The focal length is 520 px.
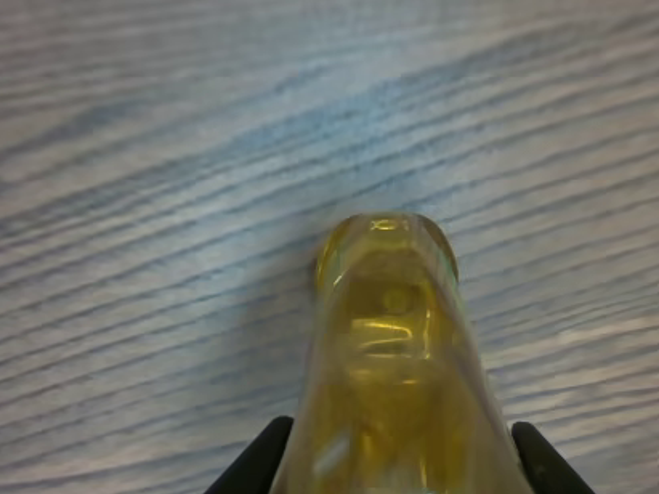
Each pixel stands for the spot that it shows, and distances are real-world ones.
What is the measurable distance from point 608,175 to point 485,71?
6.5 centimetres

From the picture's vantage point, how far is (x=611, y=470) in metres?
0.200

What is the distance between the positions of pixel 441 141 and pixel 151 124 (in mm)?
105

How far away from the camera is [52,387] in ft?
0.651

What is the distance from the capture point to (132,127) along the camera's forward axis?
19.5cm

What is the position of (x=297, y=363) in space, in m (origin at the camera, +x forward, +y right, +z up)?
(0.198, -0.011, -0.044)

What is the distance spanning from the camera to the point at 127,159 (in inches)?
7.71

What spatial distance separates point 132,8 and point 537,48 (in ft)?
0.486

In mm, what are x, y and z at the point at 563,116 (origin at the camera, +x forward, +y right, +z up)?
(195, 92, 51)

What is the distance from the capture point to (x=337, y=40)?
0.194 meters

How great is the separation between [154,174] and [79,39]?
0.169 ft

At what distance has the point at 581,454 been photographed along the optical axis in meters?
0.200

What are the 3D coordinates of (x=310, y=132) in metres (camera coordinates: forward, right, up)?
(0.195, -0.006, 0.042)

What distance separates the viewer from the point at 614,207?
0.196 m

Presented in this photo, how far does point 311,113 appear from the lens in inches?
7.69

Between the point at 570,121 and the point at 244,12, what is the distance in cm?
12.9

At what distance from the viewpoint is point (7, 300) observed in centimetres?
19.7

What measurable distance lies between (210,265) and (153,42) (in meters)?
0.081
